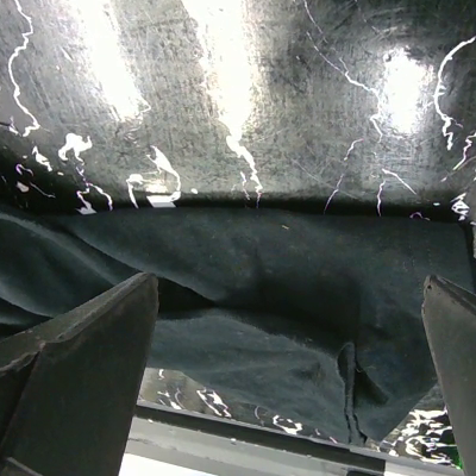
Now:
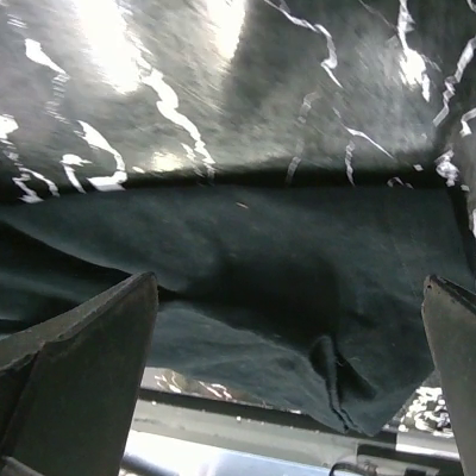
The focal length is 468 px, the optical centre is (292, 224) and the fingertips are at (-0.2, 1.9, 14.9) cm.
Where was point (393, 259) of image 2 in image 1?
[411, 279]
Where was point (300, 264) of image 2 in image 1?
[329, 281]
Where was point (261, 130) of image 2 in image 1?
[310, 165]
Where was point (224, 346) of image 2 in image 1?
[252, 353]
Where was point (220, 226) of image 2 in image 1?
[261, 244]
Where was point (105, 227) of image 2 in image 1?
[157, 239]
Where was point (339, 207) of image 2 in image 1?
[370, 232]
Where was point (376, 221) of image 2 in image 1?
[400, 245]
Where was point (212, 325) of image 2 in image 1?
[244, 332]
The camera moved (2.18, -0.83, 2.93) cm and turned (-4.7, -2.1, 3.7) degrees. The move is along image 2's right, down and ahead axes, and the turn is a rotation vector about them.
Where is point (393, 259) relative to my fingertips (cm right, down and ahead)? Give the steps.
Same point in image 1: (411, 279)
Lens distortion: small
Corrected for the turn = (411, 279) rotated by (4.7, 2.1, -3.7) degrees = (431, 232)
Disparity in x = 431 − 393 = 38 px
Pixels from centre = 431 − 292 = 139 px
Depth = (focal length × move right − pixels from centre × move ahead) ÷ disparity = (468 × 2.18 − 139 × 2.93) ÷ 38 = (1020.24 − 407.27) ÷ 38 = 612.97 ÷ 38 = 16.1 cm
Right of the camera = (x − centre x) × depth ÷ focal length = (393 − 292) × 16.1 ÷ 468 = 3.5 cm
Down from the camera = (y − centre y) × depth ÷ focal length = (259 − 224) × 16.1 ÷ 468 = 1.2 cm
Offset = (right, down, depth) − fingertips = (3.5, 1.2, 16.1) − (-0.2, 1.9, 14.9) = (3.7, -0.7, 1.2) cm
Is that point where the fingertips would close? maybe
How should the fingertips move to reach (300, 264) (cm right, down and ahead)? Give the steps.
Same point in image 1: (329, 281)
Lens distortion: small
Corrected for the turn = (329, 281) rotated by (4.7, 2.1, -3.7) degrees = (348, 239)
Disparity in x = 348 − 300 = 48 px
Pixels from centre = 348 − 292 = 56 px
Depth = (focal length × move right − pixels from centre × move ahead) ÷ disparity = (468 × 2.18 − 56 × 2.93) ÷ 48 = (1020.24 − 164.08) ÷ 48 = 856.16 ÷ 48 = 17.8 cm
Right of the camera = (x − centre x) × depth ÷ focal length = (300 − 292) × 17.8 ÷ 468 = 0.3 cm
Down from the camera = (y − centre y) × depth ÷ focal length = (264 − 224) × 17.8 ÷ 468 = 1.5 cm
Offset = (right, down, depth) − fingertips = (0.3, 1.5, 17.8) − (-0.2, 1.9, 14.9) = (0.5, -0.4, 2.9) cm
Is that point where the fingertips would close? no
